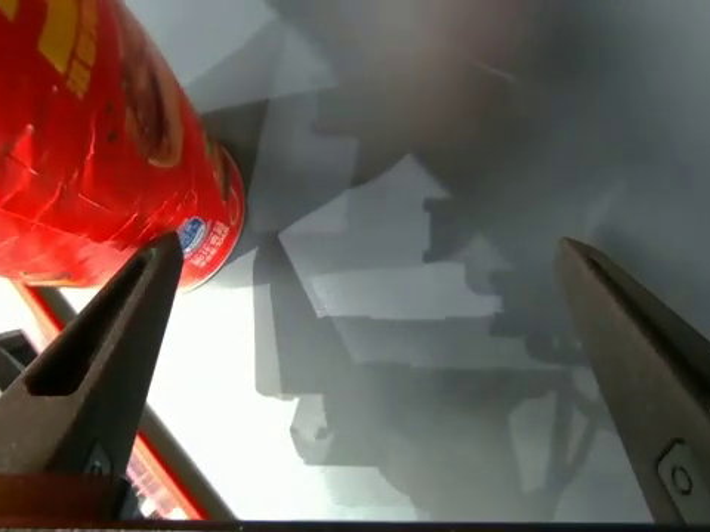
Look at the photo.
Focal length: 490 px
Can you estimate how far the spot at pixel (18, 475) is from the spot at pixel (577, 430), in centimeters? 17.9cm.
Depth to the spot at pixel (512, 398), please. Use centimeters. 18.2cm.
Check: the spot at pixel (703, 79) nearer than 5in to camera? Nope.
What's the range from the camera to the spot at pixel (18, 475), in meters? 0.060m.
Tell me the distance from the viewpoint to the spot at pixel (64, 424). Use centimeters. 7.0cm.
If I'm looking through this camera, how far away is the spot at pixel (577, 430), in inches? 7.2in.
